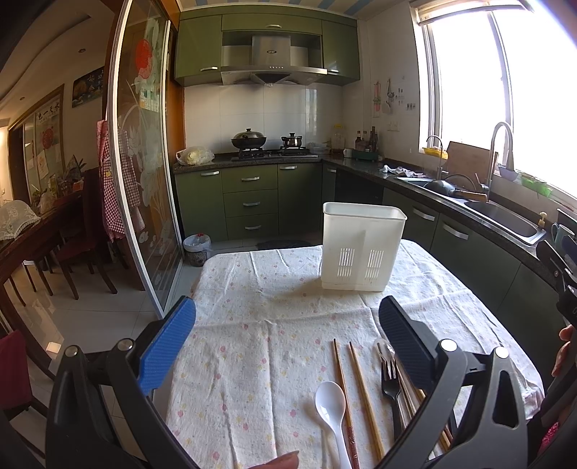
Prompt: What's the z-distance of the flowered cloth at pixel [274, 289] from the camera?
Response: approx. 429 mm

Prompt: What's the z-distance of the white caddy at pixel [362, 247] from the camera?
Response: approx. 369 mm

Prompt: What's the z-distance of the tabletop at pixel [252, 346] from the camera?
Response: approx. 304 mm

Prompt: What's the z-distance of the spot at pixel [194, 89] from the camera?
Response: approx. 1781 mm

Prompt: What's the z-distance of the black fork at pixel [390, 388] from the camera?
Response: approx. 217 mm

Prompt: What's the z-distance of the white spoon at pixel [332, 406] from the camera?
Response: approx. 211 mm

